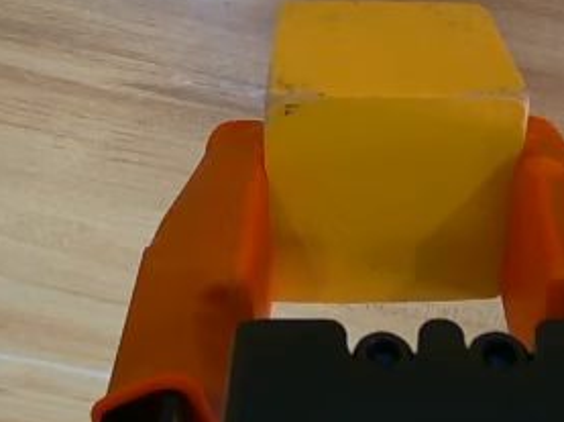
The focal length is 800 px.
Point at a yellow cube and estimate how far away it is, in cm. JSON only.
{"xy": [398, 98], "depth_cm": 12.0}
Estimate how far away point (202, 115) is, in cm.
19.1
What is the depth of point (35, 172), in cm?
19.8
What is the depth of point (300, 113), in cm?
12.0
